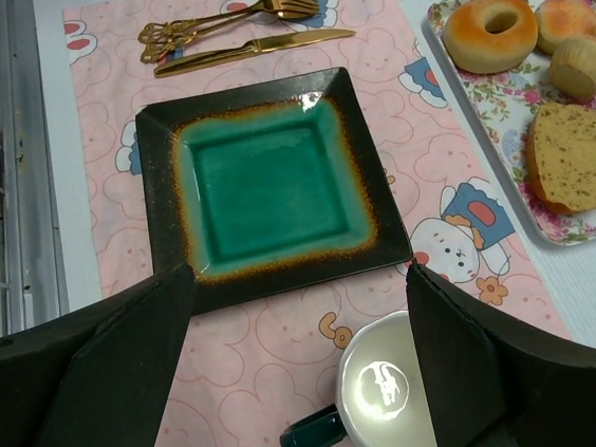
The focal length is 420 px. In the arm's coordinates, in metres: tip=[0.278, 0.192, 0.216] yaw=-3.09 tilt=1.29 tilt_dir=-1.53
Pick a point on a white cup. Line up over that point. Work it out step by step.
White cup: at (378, 410)
Where the gripper would land: (299, 344)
Error right in the picture ≈ 0.061 m
Error up in the picture ≈ -0.048 m
Picture right, in the arm's axes = (cos(yaw), sin(yaw)) = (cos(-3.09), sin(-3.09)) = (-0.999, -0.052)
Picture up, in the arm's axes = (-sin(yaw), cos(yaw)) = (0.052, -0.999)
Move = error right * picture right + error up * picture up = 0.061 * (-0.999, -0.052) + (-0.048) * (0.052, -0.999) = (-0.063, 0.045) m
New position = tip + move = (0.278, 0.192) + (-0.063, 0.045) = (0.215, 0.237) m
Distance to move = sqrt((-0.063)^2 + 0.045^2) = 0.077 m
Lined up before the move (within 0.02 m)? 0.077 >= 0.02, so no
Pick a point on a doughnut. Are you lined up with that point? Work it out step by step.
Doughnut: at (489, 36)
Where the gripper would land: (299, 344)
Error right in the picture ≈ 0.178 m
Error up in the picture ≈ 0.289 m
Picture right, in the arm's axes = (cos(yaw), sin(yaw)) = (cos(-3.09), sin(-3.09)) = (-0.999, -0.052)
Picture up, in the arm's axes = (-sin(yaw), cos(yaw)) = (0.052, -0.999)
Move = error right * picture right + error up * picture up = 0.178 * (-0.999, -0.052) + 0.289 * (0.052, -0.999) = (-0.163, -0.298) m
New position = tip + move = (0.278, 0.192) + (-0.163, -0.298) = (0.115, -0.106) m
Distance to move = sqrt((-0.163)^2 + (-0.298)^2) = 0.340 m
Lined up (within 0.02 m)? 0.340 >= 0.02, so no
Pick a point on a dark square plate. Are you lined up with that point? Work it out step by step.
Dark square plate: at (268, 194)
Where the gripper would land: (299, 344)
Error right in the picture ≈ -0.030 m
Error up in the picture ≈ 0.128 m
Picture right, in the arm's axes = (cos(yaw), sin(yaw)) = (cos(-3.09), sin(-3.09)) = (-0.999, -0.052)
Picture up, in the arm's axes = (-sin(yaw), cos(yaw)) = (0.052, -0.999)
Move = error right * picture right + error up * picture up = -0.030 * (-0.999, -0.052) + 0.128 * (0.052, -0.999) = (0.037, -0.126) m
New position = tip + move = (0.278, 0.192) + (0.037, -0.126) = (0.315, 0.066) m
Distance to move = sqrt(0.037^2 + (-0.126)^2) = 0.131 m
Lined up (within 0.02 m)? 0.131 >= 0.02, so no
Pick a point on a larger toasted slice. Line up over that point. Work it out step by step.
Larger toasted slice: at (574, 147)
Where the gripper would land: (299, 344)
Error right in the picture ≈ 0.244 m
Error up in the picture ≈ 0.172 m
Picture right, in the arm's axes = (cos(yaw), sin(yaw)) = (cos(-3.09), sin(-3.09)) = (-0.999, -0.052)
Picture up, in the arm's axes = (-sin(yaw), cos(yaw)) = (0.052, -0.999)
Move = error right * picture right + error up * picture up = 0.244 * (-0.999, -0.052) + 0.172 * (0.052, -0.999) = (-0.235, -0.185) m
New position = tip + move = (0.278, 0.192) + (-0.235, -0.185) = (0.043, 0.007) m
Distance to move = sqrt((-0.235)^2 + (-0.185)^2) = 0.299 m
Lined up before the move (within 0.02 m)? 0.299 >= 0.02, so no
